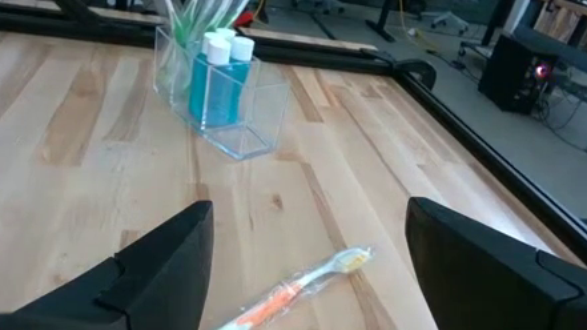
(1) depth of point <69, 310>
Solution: 58 mm
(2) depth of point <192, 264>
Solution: 88 mm
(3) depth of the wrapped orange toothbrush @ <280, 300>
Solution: 288 mm
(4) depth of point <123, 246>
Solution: 306 mm
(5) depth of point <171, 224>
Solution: 91 mm
